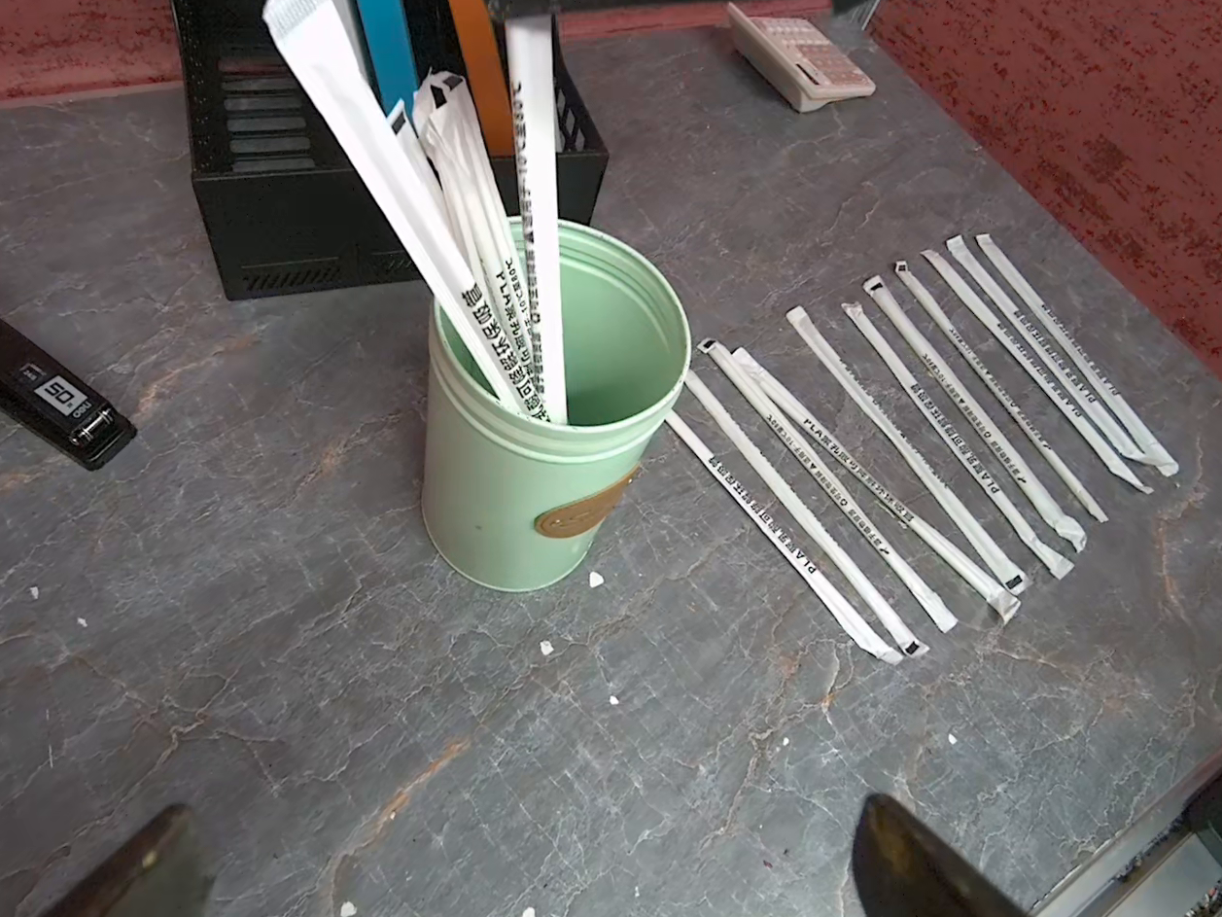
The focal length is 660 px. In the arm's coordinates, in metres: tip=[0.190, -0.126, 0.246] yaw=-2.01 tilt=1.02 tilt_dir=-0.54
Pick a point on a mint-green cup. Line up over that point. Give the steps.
Mint-green cup: at (525, 483)
Spot straight below the gripper: (443, 869)
Error right in the picture ≈ 0.020 m
Error up in the picture ≈ 0.124 m
Picture right, in the arm's axes = (cos(yaw), sin(yaw)) = (cos(-2.01), sin(-2.01)) = (-0.425, -0.905)
Picture up, in the arm's axes = (-sin(yaw), cos(yaw)) = (0.905, -0.425)
Move = error right × picture right + error up × picture up = 0.020 × (-0.425, -0.905) + 0.124 × (0.905, -0.425) = (0.104, -0.071) m
New position = tip + move = (0.190, -0.126) + (0.104, -0.071) = (0.294, -0.197) m
Length of the move = √(0.104² + (-0.071)²) = 0.126 m
Lined up before moving (within 0.02 m)? 0.126 ≥ 0.02, so no
